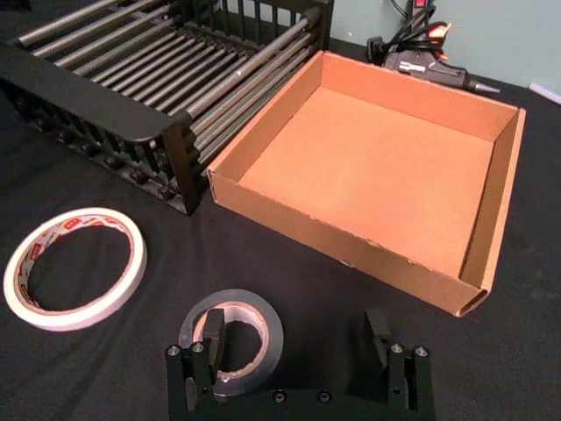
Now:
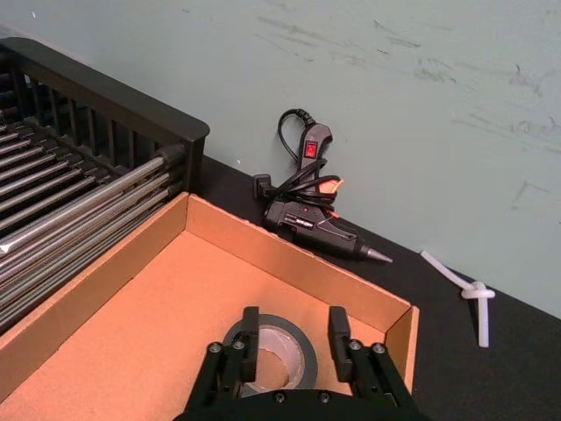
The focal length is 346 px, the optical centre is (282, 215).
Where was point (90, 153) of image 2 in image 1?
[239, 39]
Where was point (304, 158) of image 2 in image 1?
[414, 8]
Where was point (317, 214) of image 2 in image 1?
[428, 58]
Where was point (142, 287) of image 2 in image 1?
[300, 122]
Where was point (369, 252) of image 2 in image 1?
[477, 85]
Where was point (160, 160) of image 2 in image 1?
[305, 20]
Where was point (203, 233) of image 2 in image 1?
[335, 85]
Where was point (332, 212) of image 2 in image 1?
[442, 55]
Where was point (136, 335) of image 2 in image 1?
[305, 147]
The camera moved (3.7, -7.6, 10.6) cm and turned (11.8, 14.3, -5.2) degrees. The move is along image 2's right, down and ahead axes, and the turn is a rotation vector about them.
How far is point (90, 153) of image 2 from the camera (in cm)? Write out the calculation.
Match in image 1: (239, 39)
Lens distortion: small
Corrected for the turn = (239, 39) rotated by (-11.8, -14.3, 5.2) degrees = (167, 107)
Disparity in x = 167 − 90 = 77 px
Pixels from centre = 167 − 282 = -115 px
Depth = (focal length × move right − pixels from centre × move ahead) ÷ disparity = (346 × 3.7 − (-115) × 10.6) ÷ 77 = (1280.2 − (-1219)) ÷ 77 = 2499.2 ÷ 77 = 32.5 cm
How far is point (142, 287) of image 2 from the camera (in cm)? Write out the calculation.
Match in image 1: (300, 122)
Lens distortion: small
Corrected for the turn = (300, 122) rotated by (-11.8, -14.3, 5.2) degrees = (218, 193)
Disparity in y = 193 − 287 = -94 px
Pixels from centre = 193 − 215 = -22 px
Depth = (focal length × move down − pixels from centre × move ahead) ÷ disparity = (346 × (-7.6) − (-22) × 10.6) ÷ (-94) = (-2629.6 − (-233.2)) ÷ (-94) = -2396.4 ÷ (-94) = 25.5 cm
